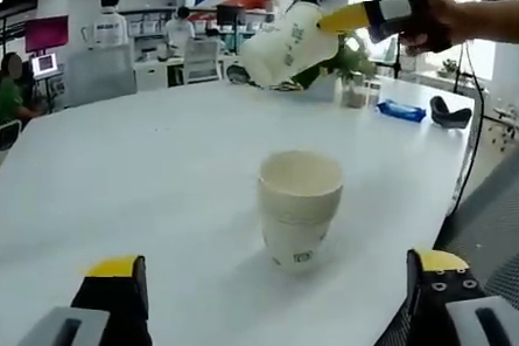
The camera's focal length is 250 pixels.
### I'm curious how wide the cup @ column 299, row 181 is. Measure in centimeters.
Approximately 5.9 cm.

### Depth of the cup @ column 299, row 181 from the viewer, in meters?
Approximately 0.214 m.

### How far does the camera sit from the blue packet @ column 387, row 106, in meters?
Approximately 0.787 m.

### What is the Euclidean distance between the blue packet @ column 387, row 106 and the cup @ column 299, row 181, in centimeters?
Approximately 69.8 cm.

